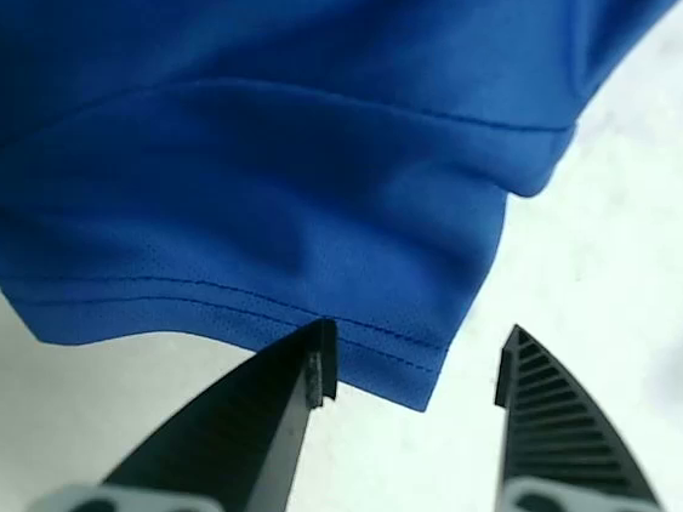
### Okay, how far behind the surface at (161, 499) does the surface at (147, 147) sit? A rough figure will do.
5 cm.

### Okay, how far behind the surface at (320, 87) does the surface at (15, 465) sit? A rough figure will do.
7 cm.

### Okay, how far behind the surface at (675, 191) does the surface at (174, 367) sit? A rough figure will do.
4 cm.

### distance camera the surface at (632, 78)
A rough figure will do.
11 cm.

### I need the actual distance from the surface at (15, 465) to the surface at (675, 191), not the on-screen one. A rough figure will do.
21 cm.

### what's the real distance the surface at (632, 78) to the surface at (161, 499)
A rough figure will do.
11 cm.

